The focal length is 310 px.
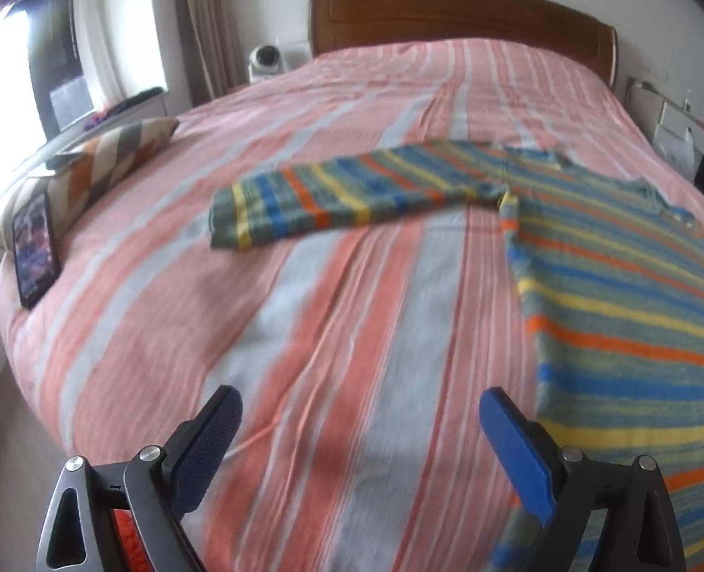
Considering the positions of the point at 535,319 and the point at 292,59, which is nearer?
the point at 535,319

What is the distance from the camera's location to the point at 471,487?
9.2 centimetres

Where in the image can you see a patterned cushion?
(104,160)

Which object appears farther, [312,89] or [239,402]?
[312,89]

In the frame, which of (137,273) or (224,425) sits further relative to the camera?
(137,273)

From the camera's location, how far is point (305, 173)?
270mm

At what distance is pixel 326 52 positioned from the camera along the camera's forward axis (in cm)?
138.6

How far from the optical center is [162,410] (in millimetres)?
120

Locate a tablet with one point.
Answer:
(35, 249)

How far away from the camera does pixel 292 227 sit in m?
0.206

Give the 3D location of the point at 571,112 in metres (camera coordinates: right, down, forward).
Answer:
(0.663, -0.548, 0.648)

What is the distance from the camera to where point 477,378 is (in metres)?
0.123

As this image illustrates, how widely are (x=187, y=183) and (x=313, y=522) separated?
333 mm

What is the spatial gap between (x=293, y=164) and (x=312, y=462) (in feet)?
0.886

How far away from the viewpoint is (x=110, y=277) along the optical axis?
18.8cm

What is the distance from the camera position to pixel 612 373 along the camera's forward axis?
0.111 m

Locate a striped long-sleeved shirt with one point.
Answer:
(633, 294)

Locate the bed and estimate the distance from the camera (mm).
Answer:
[312, 347], 143 mm

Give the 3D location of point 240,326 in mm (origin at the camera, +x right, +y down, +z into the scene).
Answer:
(-59, 21, 154)

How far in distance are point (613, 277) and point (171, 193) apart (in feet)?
1.327

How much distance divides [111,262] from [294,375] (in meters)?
0.201
